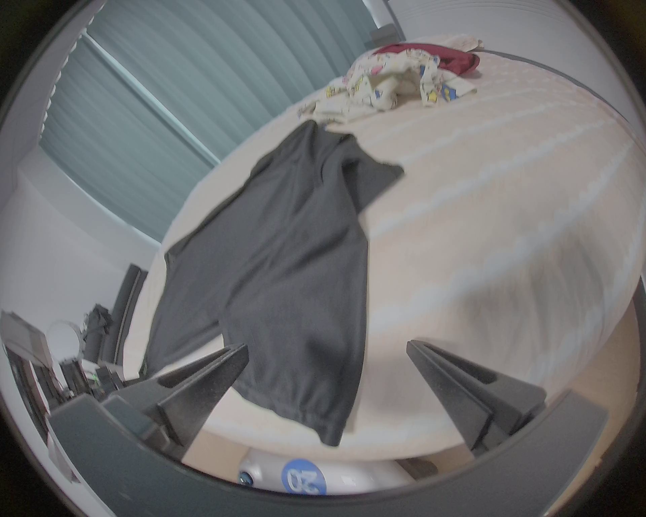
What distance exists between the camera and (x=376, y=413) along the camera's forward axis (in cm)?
8.8

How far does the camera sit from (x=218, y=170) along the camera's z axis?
0.91 metres

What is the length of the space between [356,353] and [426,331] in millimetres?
50

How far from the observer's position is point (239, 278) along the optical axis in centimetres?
21.2

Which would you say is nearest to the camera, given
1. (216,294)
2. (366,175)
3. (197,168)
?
(366,175)

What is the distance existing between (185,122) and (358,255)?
1871 millimetres

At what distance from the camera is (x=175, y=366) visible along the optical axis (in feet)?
0.69

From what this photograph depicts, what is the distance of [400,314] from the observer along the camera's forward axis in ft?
0.37

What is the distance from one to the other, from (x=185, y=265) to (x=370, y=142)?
477 millimetres

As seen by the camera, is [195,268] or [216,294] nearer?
[216,294]

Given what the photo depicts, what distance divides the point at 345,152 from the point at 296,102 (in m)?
1.44

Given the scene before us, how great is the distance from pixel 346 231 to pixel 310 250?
41 millimetres

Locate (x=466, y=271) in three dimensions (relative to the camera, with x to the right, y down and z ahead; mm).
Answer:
(101, 9, 101)

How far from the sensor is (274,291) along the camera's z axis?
0.553 feet

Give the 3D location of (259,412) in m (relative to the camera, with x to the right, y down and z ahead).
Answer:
(-0.057, 0.139, 0.121)

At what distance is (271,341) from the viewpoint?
0.479 feet

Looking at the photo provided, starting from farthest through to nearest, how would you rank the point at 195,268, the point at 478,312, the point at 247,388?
1. the point at 195,268
2. the point at 247,388
3. the point at 478,312

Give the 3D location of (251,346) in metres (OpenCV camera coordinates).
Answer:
(-0.070, 0.086, 0.153)

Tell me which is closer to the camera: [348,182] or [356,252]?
[356,252]

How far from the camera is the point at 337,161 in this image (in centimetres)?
22.6

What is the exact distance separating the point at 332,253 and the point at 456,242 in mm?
103

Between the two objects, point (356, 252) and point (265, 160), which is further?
point (265, 160)

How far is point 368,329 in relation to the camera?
4.65 inches
